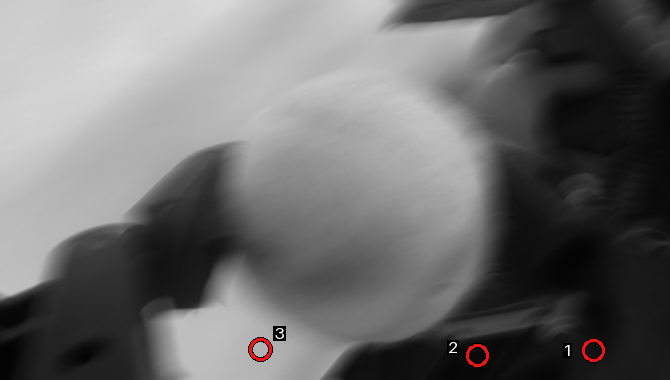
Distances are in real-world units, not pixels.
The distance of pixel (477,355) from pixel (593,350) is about 281 millimeters.
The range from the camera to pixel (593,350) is 66 millimeters.
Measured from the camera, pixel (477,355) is 308 millimeters away.
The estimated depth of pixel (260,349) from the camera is 208 millimeters.
